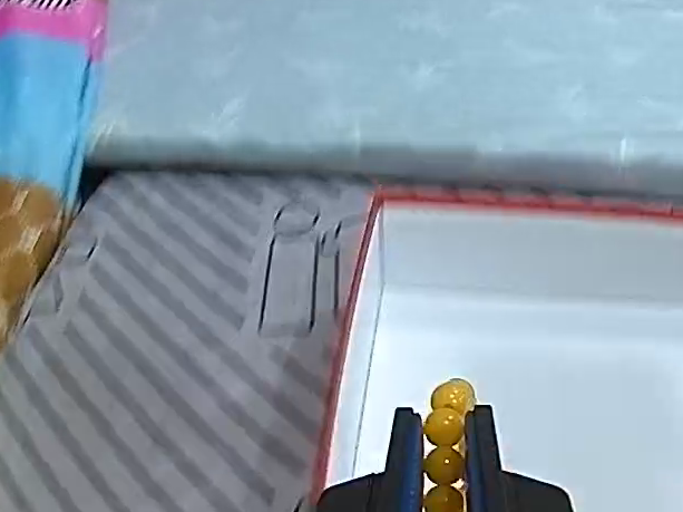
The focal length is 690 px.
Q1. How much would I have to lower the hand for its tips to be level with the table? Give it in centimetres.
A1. I'd estimate 15.6 cm.

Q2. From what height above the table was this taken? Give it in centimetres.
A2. The camera is at 26.8 cm.

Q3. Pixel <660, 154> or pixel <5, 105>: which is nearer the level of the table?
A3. Pixel <660, 154> is lower.

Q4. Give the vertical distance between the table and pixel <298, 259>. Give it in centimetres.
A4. Its height is 0.0 cm.

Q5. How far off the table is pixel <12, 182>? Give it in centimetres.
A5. Its height is 2.8 cm.

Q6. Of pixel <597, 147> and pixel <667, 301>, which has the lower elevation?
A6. It's pixel <667, 301>.

